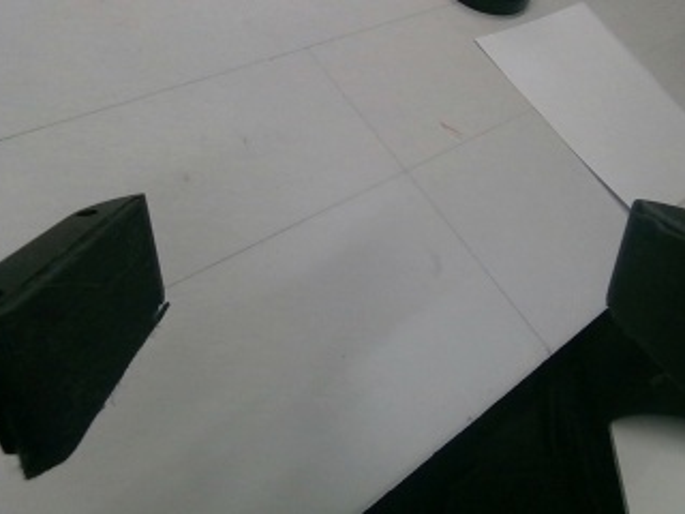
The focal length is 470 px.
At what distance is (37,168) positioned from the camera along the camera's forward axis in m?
0.19

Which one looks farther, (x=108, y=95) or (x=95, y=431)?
(x=108, y=95)

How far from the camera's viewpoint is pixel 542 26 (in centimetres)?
30.3

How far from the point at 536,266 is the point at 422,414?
3.63 inches

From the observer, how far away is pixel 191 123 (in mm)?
217

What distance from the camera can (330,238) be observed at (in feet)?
0.67

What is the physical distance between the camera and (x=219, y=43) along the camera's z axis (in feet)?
0.80

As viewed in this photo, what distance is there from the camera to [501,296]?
8.15 inches

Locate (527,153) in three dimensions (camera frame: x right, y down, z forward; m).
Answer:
(0.101, -0.057, 0.250)

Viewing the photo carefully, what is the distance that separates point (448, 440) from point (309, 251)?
3.66 inches

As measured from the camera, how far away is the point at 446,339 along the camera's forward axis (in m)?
0.19

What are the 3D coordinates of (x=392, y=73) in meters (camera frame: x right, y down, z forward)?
(0.028, -0.102, 0.257)

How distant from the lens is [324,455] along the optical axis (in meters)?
0.17

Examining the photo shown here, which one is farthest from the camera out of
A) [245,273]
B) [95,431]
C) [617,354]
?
[617,354]

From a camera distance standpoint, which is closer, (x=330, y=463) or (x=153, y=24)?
(x=330, y=463)

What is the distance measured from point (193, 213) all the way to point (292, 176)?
0.05 m

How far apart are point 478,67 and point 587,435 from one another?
21.4 cm

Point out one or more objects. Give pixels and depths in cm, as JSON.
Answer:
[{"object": "paper", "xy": [606, 101], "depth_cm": 28.2}]
